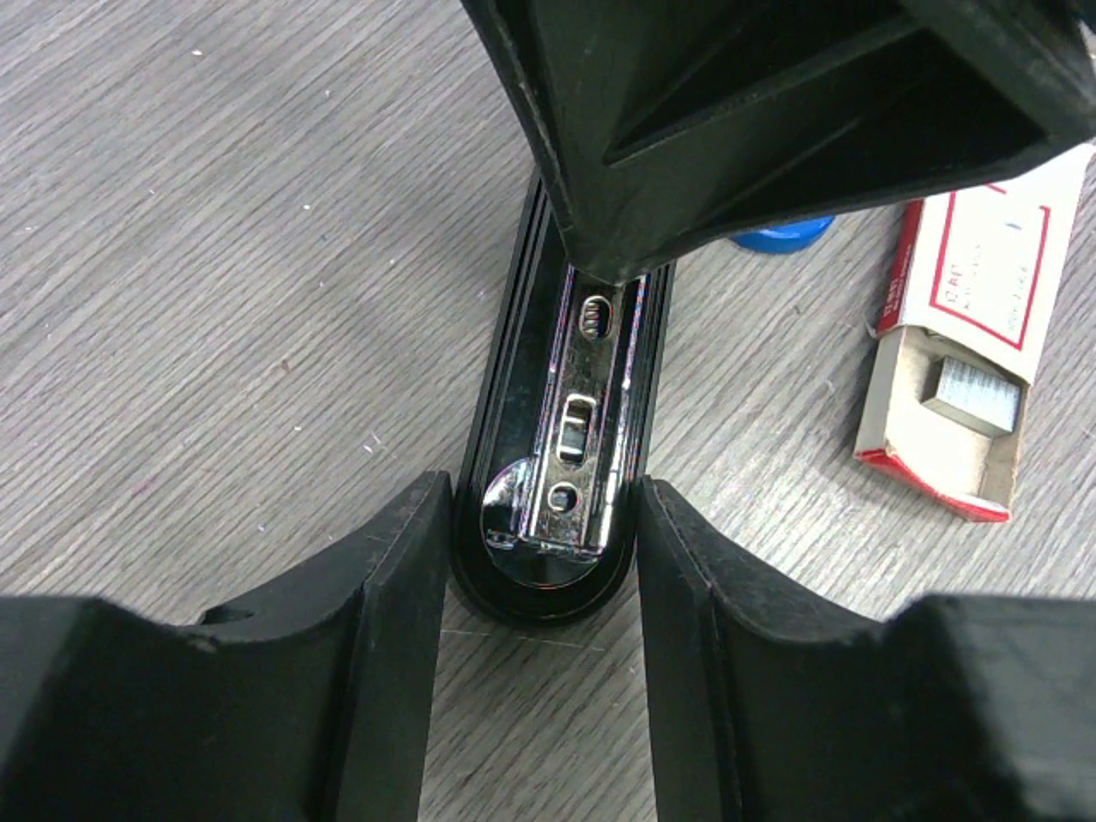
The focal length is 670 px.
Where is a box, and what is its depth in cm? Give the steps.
Pixel: (980, 261)
Opposite edges: (886, 300), (1045, 336)
Span in pixels = √((1045 - 886)² + (336 - 300)²) = 163 px
Physical span ≈ 3.9 cm
Distance from the camera = focal length × physical span / span in pixels = 670 × 3.9 / 163 = 16.0 cm
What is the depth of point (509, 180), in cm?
17.3
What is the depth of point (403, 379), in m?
0.159
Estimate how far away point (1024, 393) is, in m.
0.161
